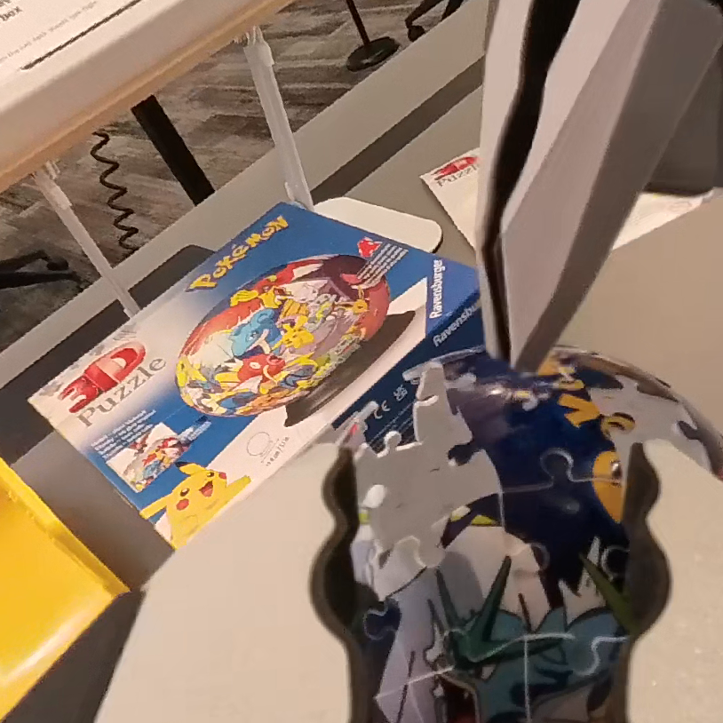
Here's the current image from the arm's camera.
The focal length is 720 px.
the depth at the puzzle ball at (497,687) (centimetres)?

approx. 12.5cm

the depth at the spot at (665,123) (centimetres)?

approx. 11.7cm

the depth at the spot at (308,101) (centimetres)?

approx. 344.5cm

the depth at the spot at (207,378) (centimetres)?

approx. 38.4cm

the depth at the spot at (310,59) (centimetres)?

approx. 391.4cm

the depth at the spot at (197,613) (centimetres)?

approx. 8.7cm

